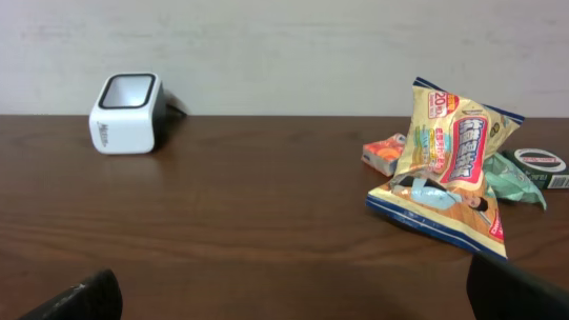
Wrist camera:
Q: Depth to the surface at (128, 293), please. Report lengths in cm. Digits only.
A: 29.0
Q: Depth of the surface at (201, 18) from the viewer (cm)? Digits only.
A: 53.1
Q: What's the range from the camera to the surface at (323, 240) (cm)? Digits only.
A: 34.5
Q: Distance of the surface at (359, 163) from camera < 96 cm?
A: Yes.
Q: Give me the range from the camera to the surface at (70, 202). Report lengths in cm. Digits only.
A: 39.9
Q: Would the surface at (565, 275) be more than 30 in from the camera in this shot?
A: No.
